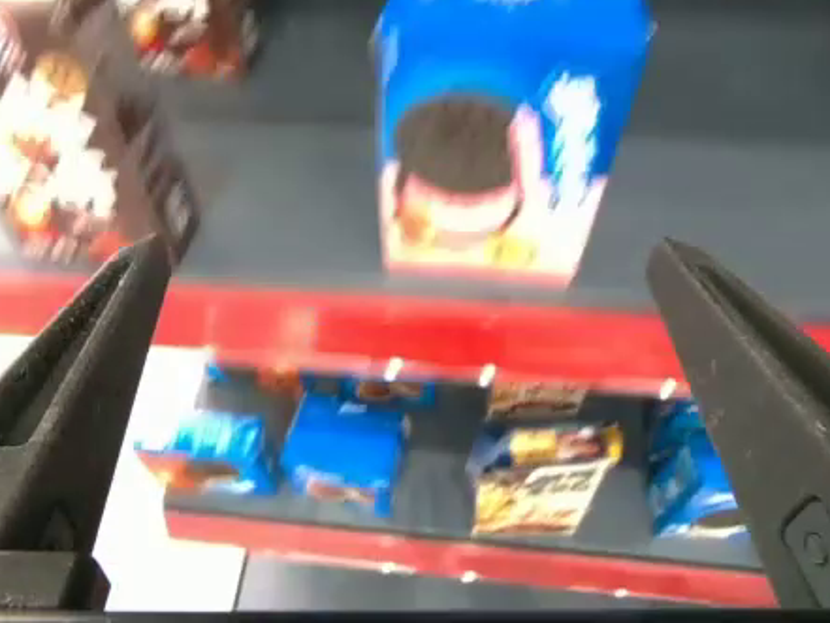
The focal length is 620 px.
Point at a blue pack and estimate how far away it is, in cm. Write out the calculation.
Position in the image: (345, 445)
Edge pixels: (286, 441), (400, 466)
Apparent size = √((400 − 286)² + (466 − 441)²) = 117 px
Actual size ≈ 11.2 cm
Distance = focal length × actual size / apparent size = 620 × 11.2 / 117 = 59.4 cm
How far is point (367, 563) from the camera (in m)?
0.636
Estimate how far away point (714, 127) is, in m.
0.365
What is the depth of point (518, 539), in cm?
60.4
